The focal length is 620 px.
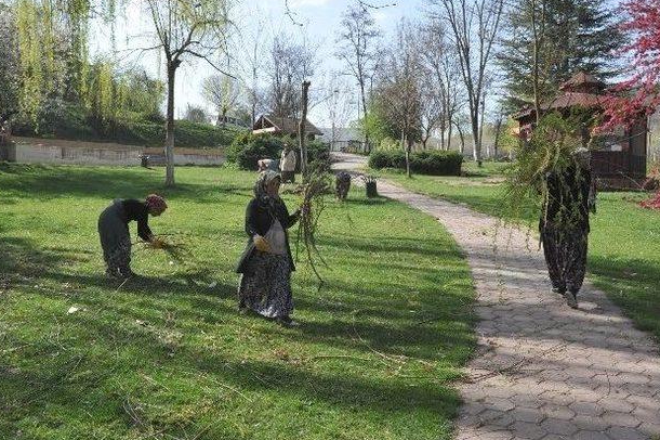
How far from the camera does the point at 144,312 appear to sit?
21.5 feet

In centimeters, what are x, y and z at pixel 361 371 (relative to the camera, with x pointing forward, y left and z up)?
(515, -27, -126)

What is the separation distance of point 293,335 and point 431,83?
149 ft

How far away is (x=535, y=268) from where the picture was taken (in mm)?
9679

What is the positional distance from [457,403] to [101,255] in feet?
22.3

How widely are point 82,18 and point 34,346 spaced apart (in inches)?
209

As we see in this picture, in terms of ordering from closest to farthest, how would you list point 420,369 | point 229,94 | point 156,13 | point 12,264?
1. point 420,369
2. point 12,264
3. point 156,13
4. point 229,94

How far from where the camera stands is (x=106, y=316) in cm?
633

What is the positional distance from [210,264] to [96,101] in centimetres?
862

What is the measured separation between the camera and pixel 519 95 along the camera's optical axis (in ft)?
131

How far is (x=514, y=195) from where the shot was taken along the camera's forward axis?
7309mm

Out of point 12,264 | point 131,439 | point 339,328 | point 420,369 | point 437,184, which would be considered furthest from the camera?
point 437,184

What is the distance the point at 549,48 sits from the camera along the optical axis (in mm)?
23001

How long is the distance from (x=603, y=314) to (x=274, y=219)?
153 inches

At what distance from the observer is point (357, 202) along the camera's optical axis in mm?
18371

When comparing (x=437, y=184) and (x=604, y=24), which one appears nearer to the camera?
(x=437, y=184)

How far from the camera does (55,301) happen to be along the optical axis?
6.84 m

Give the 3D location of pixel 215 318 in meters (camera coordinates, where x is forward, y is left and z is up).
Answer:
(6.45, 1.19, -1.02)

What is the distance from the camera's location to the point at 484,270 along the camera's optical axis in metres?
9.47

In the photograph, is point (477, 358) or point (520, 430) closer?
point (520, 430)

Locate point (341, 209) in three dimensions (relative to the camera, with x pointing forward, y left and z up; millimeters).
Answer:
(15694, -289, 261)

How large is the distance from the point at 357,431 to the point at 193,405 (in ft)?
3.90

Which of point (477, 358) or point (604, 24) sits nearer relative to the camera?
point (477, 358)
